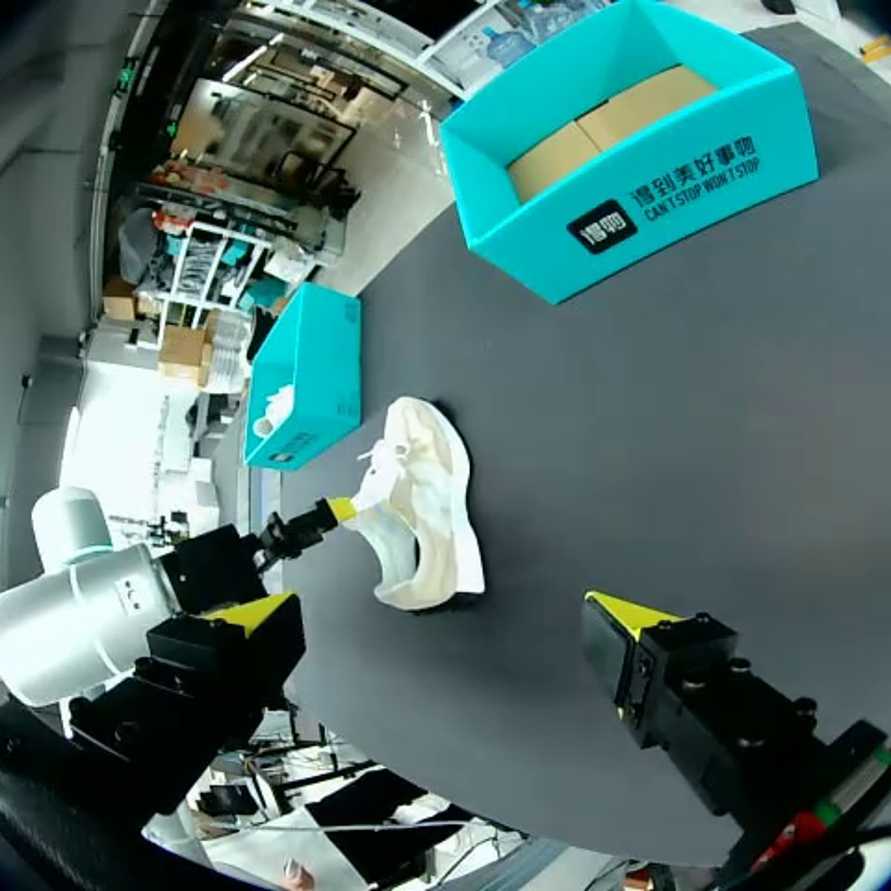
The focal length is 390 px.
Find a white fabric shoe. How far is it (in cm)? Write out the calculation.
Position in the image: (411, 500)
Opposite edges: (359, 510), (464, 496)
Span in pixels = sqrt((464 - 359)^2 + (510 - 496)^2) = 106 px
Physical span: about 12.8 cm
Distance = focal length * physical span / span in pixels = 390 * 12.8 / 106 = 47.1 cm
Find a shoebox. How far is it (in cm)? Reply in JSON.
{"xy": [309, 351], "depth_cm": 67.4}
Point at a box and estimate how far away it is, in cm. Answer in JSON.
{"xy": [184, 344], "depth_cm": 240.3}
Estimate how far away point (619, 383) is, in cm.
35.0
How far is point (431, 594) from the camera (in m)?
0.420
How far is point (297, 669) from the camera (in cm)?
87.9
